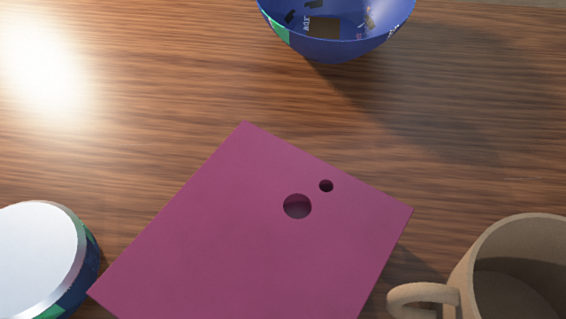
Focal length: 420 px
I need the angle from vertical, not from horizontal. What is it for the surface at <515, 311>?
90 deg.
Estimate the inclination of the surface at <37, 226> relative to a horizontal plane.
0 deg.
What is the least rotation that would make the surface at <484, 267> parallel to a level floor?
85 deg.
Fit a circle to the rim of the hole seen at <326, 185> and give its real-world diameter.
1 cm.
